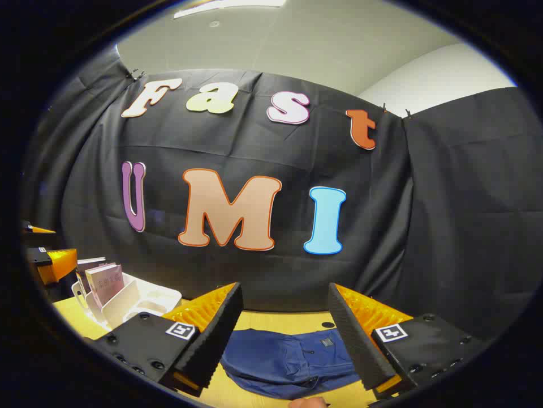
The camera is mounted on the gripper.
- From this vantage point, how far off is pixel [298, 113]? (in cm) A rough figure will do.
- I'd estimate 77 cm.
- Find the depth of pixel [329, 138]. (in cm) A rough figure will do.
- Maybe 78 cm.
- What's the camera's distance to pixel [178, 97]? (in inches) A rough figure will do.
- Its depth is about 26 in.
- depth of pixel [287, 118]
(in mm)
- Maybe 756 mm.
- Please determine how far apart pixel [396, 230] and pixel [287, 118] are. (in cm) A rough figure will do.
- Estimated: 81 cm.
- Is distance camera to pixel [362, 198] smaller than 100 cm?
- yes
